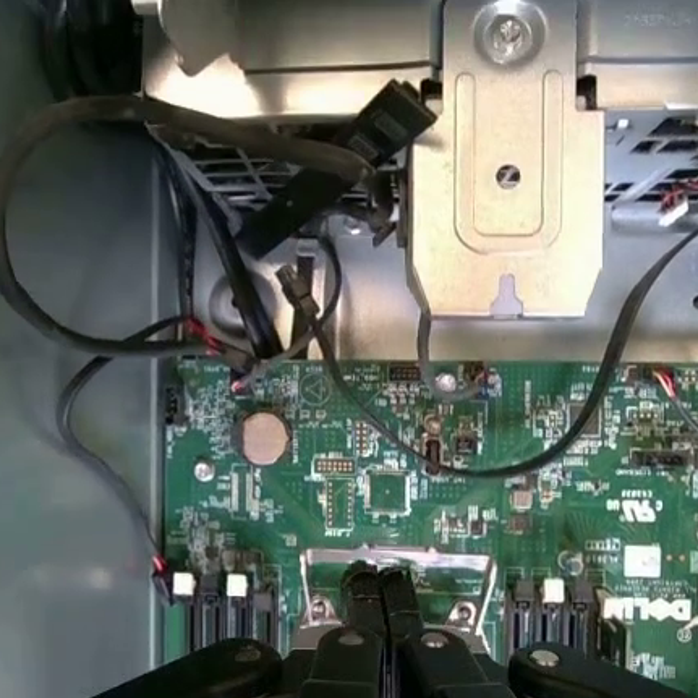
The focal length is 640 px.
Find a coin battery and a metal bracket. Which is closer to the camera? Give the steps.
Coin battery: pixel (264, 436), depth: about 24.5 cm
Metal bracket: pixel (506, 180), depth: about 16.4 cm
Depths: 16.4 < 24.5
Closer to the camera: metal bracket
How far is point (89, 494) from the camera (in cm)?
19.4
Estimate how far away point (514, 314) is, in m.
0.162
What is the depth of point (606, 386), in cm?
22.1
